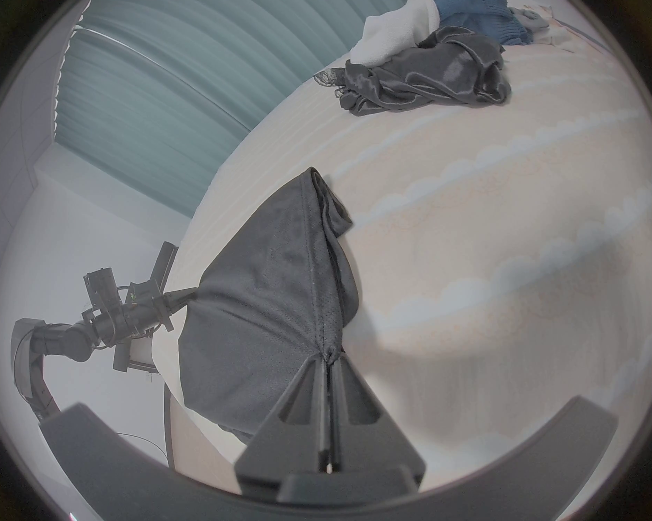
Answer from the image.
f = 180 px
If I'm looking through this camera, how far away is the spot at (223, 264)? Close to 21.3cm.
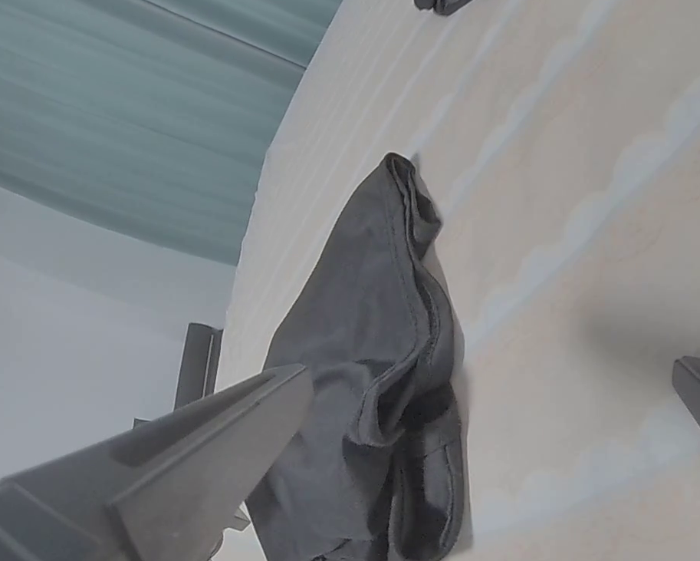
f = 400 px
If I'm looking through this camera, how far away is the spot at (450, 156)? Close to 22.5cm.
